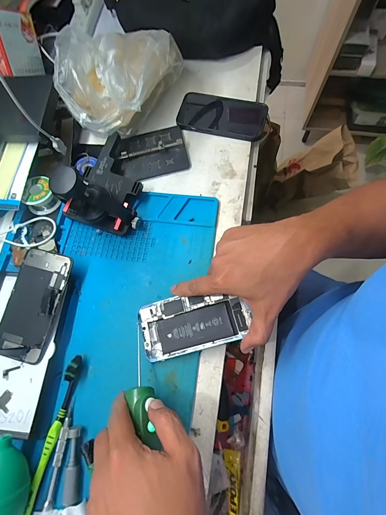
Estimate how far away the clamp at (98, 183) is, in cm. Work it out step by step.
Edges: (99, 154), (139, 226)
Actual size ≈ 11.8 cm
Size in the image = √((139 − 99)² + (226 − 154)²) = 82 px
Focal length ≈ 260 px
Distance from the camera = focal length × actual size / size in the image = 260 × 11.8 / 82 = 37.4 cm
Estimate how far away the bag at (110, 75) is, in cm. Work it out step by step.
Edges: (54, 69), (182, 69)
Actual size ≈ 20.5 cm
Size in the image = 182 − 54 = 128 px
Distance from the camera = focal length × actual size / size in the image = 260 × 20.5 / 128 = 41.6 cm
